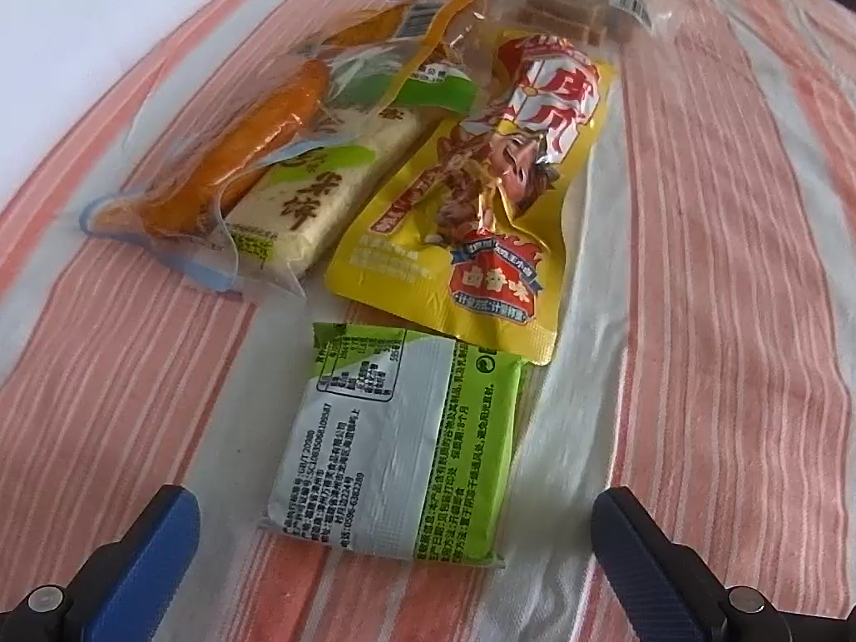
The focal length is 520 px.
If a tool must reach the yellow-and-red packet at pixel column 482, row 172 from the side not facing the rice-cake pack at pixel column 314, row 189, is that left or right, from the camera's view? Right.
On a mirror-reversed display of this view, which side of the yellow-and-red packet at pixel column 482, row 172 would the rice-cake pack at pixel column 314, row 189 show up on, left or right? Right.
